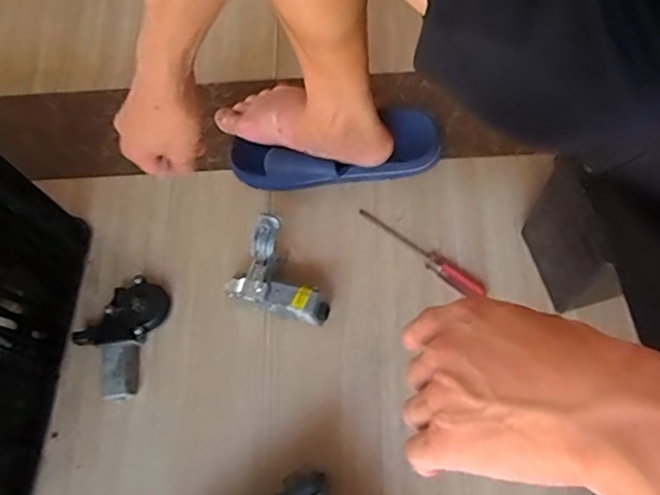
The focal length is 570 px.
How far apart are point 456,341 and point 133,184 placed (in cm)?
64.5

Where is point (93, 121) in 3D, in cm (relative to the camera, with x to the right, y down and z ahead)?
(-35.0, -18.6, 86.1)

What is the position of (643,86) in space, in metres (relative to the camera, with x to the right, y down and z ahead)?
(0.206, -0.105, 0.361)

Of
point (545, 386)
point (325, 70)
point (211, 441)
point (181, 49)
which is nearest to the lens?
point (545, 386)

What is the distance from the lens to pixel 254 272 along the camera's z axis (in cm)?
67.0

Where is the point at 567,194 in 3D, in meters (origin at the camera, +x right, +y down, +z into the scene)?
(0.246, -0.054, 0.573)

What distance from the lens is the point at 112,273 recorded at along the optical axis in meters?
0.75

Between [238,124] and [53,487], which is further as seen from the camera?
[238,124]

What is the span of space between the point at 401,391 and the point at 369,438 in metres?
0.07

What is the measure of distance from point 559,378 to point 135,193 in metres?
0.69

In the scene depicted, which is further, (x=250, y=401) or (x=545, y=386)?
(x=250, y=401)

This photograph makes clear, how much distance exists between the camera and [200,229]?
776 mm

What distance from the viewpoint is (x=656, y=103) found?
35.9cm

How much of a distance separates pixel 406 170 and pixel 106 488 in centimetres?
52.4

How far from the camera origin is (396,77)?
2.703 feet

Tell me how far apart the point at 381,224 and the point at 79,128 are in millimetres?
470

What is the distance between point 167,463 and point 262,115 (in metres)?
0.44

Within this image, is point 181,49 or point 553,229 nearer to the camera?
point 181,49

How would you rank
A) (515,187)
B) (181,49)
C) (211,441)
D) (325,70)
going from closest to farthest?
(181,49)
(325,70)
(211,441)
(515,187)

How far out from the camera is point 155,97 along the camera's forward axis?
1.598 ft

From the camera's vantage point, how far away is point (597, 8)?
370 millimetres

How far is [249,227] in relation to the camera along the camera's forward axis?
766mm

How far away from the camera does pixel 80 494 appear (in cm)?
64.6
